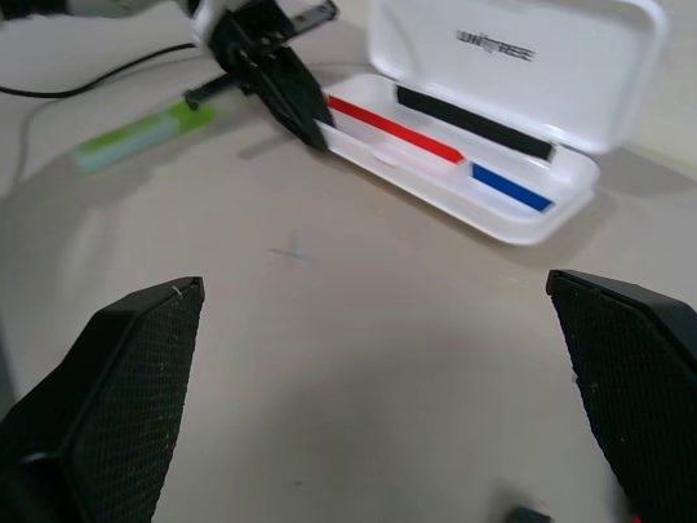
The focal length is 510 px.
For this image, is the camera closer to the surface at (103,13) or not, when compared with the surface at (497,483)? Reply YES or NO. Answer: NO
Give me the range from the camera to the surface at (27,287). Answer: 28.9cm
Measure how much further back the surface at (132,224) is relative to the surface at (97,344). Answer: 25.4cm
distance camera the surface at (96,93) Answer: 43.4cm
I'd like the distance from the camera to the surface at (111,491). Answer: 6.2cm
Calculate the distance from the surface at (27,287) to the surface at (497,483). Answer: 26.9cm
